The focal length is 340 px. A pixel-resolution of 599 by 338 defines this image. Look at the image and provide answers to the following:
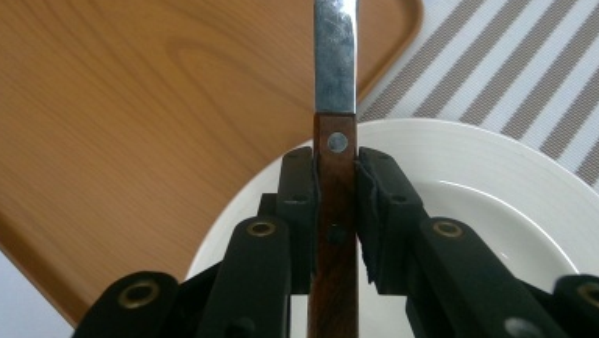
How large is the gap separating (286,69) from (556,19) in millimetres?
172

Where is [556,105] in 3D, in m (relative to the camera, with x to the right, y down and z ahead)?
(0.151, -0.038, 0.194)

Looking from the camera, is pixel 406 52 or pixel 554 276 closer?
pixel 554 276

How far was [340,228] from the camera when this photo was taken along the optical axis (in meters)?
0.091

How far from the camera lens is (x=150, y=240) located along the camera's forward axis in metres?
0.184

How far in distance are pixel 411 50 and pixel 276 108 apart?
0.297 ft

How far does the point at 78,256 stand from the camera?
18.4 centimetres

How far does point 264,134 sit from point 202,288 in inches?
5.34

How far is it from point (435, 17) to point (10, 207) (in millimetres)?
275

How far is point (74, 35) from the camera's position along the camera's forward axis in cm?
21.6

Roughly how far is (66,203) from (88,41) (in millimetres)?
102

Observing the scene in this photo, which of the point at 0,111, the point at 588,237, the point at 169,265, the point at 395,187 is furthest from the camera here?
the point at 0,111

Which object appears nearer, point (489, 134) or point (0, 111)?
point (489, 134)

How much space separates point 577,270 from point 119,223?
0.226 meters

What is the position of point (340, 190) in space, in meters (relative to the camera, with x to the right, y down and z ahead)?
(0.011, 0.006, 0.091)

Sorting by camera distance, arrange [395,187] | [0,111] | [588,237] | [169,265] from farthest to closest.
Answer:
[0,111] > [169,265] > [588,237] > [395,187]

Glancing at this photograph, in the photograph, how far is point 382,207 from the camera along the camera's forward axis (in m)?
0.074

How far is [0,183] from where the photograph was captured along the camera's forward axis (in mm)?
196

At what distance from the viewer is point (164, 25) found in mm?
214

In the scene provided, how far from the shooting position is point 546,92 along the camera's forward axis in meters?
0.196

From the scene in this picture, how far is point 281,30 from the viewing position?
0.210m

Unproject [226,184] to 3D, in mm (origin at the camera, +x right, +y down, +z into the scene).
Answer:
(-40, 9, 189)
